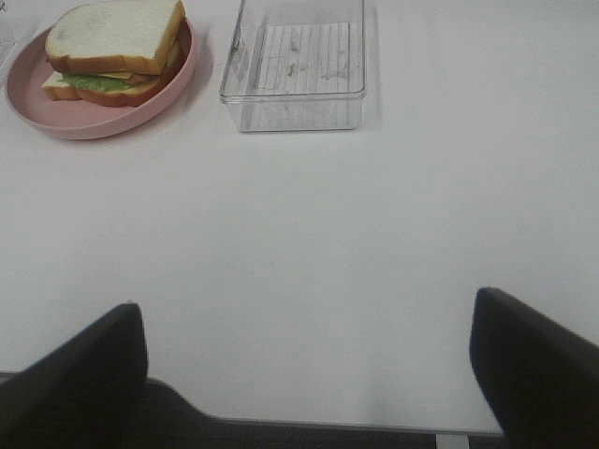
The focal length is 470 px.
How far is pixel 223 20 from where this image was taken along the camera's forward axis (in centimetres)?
56.2

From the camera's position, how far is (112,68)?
468 millimetres

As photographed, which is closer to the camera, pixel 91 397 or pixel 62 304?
pixel 91 397

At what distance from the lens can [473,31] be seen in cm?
50.3

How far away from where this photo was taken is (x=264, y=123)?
0.444 m

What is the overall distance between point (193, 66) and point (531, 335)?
0.468 m

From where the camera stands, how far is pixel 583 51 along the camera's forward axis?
18.45 inches

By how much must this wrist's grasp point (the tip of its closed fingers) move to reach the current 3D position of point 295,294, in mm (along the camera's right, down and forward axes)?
(-3, 34, 231)

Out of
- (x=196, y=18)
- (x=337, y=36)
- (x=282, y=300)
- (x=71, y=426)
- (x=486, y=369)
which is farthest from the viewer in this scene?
(x=196, y=18)

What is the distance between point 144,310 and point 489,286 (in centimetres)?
25.6

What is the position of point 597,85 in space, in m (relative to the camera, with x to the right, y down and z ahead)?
(0.278, -0.114, 0.441)

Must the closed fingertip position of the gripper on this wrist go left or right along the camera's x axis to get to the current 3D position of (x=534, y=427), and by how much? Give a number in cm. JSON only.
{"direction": "right", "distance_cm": 4.6}

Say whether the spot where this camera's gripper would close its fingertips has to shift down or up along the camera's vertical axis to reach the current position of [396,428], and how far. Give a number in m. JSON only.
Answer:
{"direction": "down", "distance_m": 0.106}

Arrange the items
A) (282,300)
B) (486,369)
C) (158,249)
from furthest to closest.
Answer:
(158,249) > (282,300) > (486,369)

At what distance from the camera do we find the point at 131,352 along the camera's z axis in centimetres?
11.1

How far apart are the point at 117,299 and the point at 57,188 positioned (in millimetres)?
142

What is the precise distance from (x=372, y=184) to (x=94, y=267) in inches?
9.43

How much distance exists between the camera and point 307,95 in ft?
1.335

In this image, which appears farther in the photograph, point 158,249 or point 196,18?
point 196,18

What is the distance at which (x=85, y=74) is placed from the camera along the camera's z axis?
477 mm

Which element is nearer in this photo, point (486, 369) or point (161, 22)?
point (486, 369)

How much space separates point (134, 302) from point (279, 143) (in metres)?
0.189

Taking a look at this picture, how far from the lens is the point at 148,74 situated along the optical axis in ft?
1.557

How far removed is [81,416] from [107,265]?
0.315 meters

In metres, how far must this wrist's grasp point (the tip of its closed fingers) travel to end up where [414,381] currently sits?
0.218

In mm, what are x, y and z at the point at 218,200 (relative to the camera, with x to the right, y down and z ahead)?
(-71, -6, 410)

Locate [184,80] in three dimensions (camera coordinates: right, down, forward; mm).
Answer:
(-118, -131, 486)
